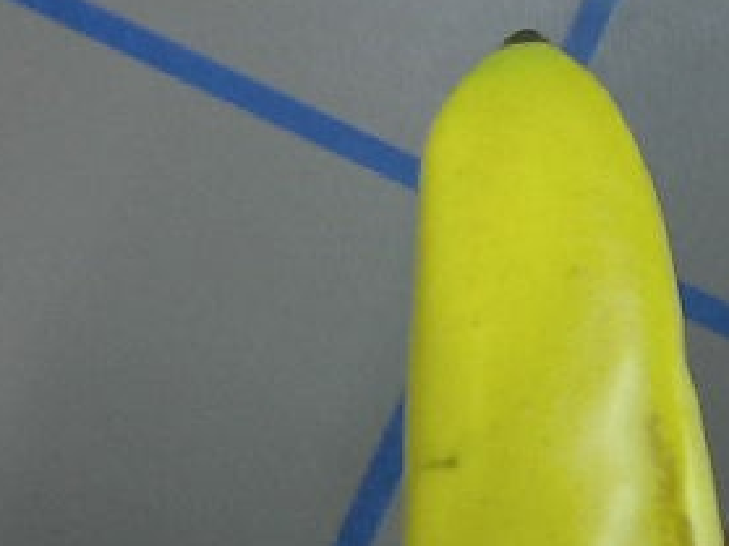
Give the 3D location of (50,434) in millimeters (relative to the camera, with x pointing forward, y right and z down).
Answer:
(354, -89, 47)

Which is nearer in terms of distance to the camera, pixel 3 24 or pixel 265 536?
pixel 265 536

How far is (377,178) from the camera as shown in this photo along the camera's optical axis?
0.37 meters

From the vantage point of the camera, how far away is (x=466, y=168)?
0.17 m

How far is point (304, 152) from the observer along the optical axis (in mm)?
373

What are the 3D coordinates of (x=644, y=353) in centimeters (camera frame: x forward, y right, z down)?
(14.7, 3.5, 1.0)

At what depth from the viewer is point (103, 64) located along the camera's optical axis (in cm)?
37.8

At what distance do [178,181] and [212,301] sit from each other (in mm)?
38

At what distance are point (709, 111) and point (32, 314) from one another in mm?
215

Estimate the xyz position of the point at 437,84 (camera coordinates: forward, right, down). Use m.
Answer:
(0.378, 0.023, -0.058)

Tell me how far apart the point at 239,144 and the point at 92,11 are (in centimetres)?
6.1

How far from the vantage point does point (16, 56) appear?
0.38 metres

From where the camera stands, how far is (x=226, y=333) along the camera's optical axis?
0.36 m

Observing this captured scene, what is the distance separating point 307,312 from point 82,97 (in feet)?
0.31

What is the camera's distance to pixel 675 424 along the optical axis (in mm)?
143

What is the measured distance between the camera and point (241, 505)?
0.35 metres

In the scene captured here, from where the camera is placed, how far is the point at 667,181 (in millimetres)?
371

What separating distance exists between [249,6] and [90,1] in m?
0.05

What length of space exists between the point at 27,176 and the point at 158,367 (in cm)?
6.9
